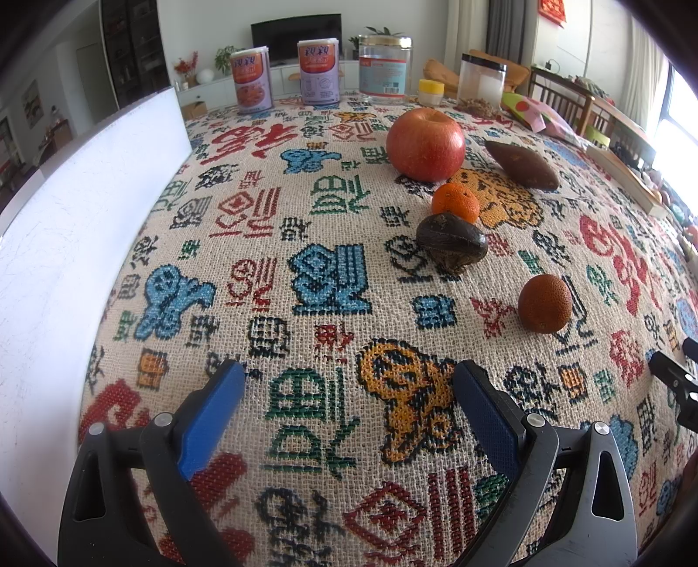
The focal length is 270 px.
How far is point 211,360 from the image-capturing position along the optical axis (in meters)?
0.117

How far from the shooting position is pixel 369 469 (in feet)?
0.288

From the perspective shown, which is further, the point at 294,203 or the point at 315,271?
the point at 294,203

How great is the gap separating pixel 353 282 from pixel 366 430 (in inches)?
2.98

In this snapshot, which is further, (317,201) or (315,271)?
(317,201)

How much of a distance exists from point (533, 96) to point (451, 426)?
2565 mm

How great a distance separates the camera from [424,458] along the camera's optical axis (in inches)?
3.51

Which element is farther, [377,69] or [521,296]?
[377,69]

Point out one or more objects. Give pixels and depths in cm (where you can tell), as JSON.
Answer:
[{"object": "white board", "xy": [73, 227]}, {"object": "glass jar", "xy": [384, 70]}, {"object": "small orange mandarin", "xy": [455, 202], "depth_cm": 15.4}, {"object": "dark wrinkled fruit", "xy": [451, 242], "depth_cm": 12.9}, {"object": "brown sweet potato", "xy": [521, 164], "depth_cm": 19.7}, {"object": "red apple", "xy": [425, 144], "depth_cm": 17.2}]

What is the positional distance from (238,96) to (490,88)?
430 millimetres

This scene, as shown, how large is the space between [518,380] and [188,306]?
0.180 m

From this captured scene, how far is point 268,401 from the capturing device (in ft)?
0.346

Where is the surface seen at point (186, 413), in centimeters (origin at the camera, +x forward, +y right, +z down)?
(6.9, -5.1, 4.0)

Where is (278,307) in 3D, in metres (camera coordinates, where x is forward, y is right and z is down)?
(0.134, -0.034, 0.010)

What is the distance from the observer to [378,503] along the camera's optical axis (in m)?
0.079

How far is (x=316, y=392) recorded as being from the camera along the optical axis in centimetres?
10.8

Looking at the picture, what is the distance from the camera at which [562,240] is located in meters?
0.167

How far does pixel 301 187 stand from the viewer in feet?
0.663
